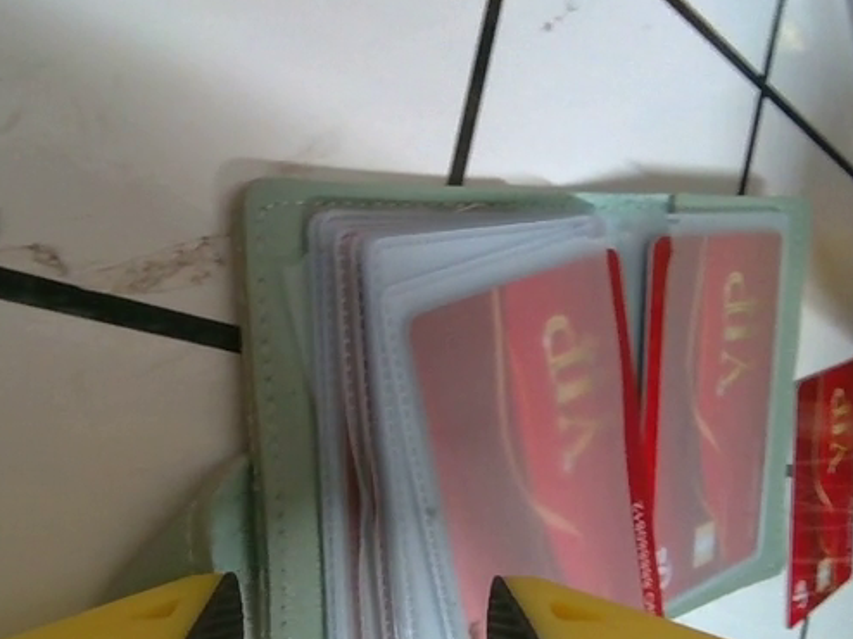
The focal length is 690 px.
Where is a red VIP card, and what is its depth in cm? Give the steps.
Location: (827, 413)
Edges: (819, 603), (830, 368)
Size in the image = √((830 − 819)² + (603 − 368)²) = 235 px
Physical size ≈ 8.4 cm
Depth = focal length × physical size / size in the image = 690 × 8.4 / 235 = 24.7 cm
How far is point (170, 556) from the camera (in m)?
0.10
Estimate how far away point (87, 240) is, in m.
0.09
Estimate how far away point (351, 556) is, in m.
0.11
